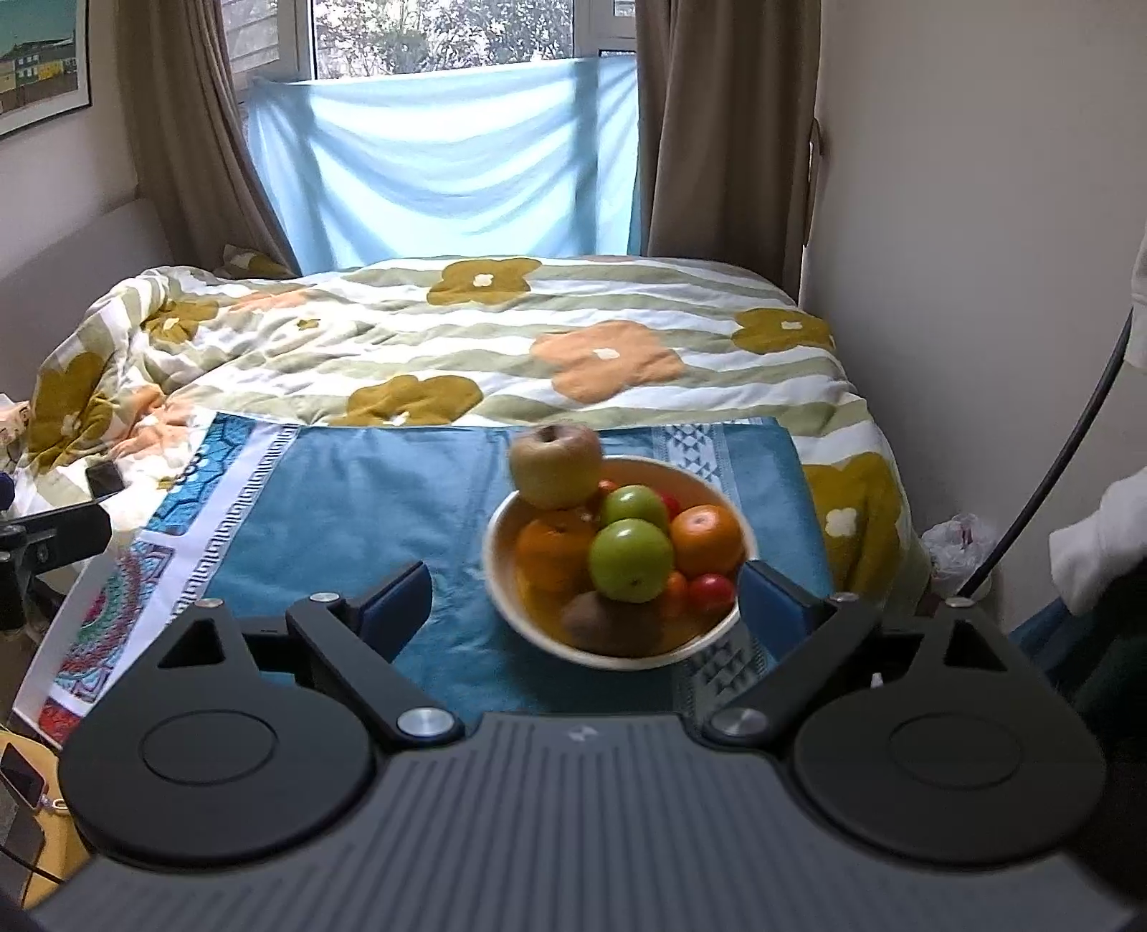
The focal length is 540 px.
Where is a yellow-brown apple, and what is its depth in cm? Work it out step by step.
Location: (555, 462)
Edges: (511, 477), (603, 457)
Span in pixels = √((603 − 511)² + (477 − 457)²) = 94 px
True span ≈ 7.0 cm
Depth = focal length × true span ÷ span in pixels = 540 × 7.0 ÷ 94 = 40.2 cm
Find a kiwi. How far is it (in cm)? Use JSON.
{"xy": [610, 624], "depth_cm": 32.9}
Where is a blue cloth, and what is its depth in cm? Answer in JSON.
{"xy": [373, 502], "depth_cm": 47.2}
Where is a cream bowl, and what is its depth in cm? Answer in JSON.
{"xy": [748, 535], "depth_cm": 39.3}
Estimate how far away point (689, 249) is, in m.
1.55
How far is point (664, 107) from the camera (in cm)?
131.9
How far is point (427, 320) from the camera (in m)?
1.19
